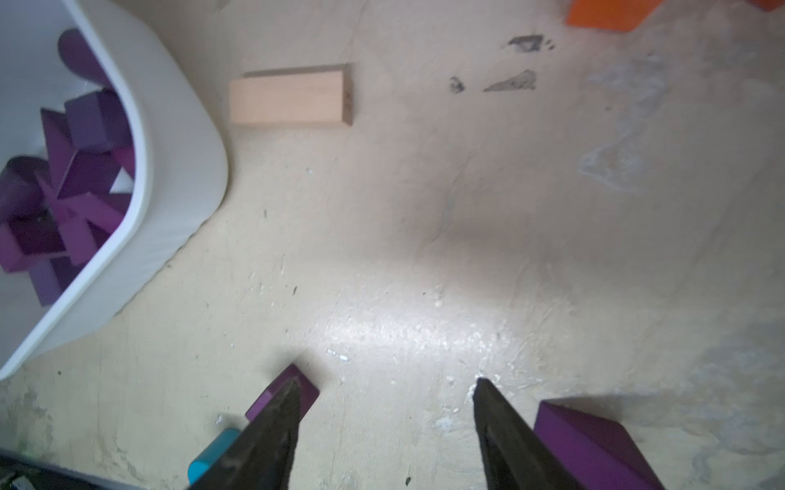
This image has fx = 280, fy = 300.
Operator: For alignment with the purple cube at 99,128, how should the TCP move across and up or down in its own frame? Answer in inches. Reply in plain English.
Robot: You'd move 7.6 inches to the left and 2.7 inches up.
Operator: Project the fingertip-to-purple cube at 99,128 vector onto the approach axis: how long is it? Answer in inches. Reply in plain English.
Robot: 5.2 inches along the approach axis.
